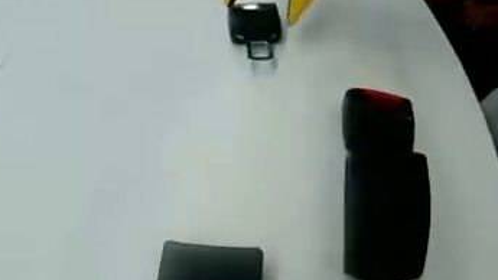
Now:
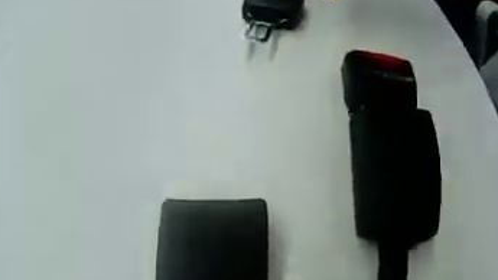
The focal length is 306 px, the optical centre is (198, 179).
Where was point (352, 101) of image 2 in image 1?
[349, 139]
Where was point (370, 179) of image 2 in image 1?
[360, 222]
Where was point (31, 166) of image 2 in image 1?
[32, 189]
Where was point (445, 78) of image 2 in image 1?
[444, 109]
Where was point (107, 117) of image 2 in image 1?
[107, 144]
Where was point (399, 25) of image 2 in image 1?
[402, 53]
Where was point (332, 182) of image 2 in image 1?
[324, 221]
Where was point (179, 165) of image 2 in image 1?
[176, 198]
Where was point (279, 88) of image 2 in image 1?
[277, 122]
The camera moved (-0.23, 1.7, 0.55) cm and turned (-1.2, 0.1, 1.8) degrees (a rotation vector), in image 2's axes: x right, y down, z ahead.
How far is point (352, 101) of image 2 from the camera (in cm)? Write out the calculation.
In image 1: (349, 139)
Lens distortion: too large to triangulate
Depth by eye ~ 17.6 cm
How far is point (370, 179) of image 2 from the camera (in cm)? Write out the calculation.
In image 1: (360, 222)
Lens distortion: too large to triangulate
Depth by eye ~ 14.1 cm
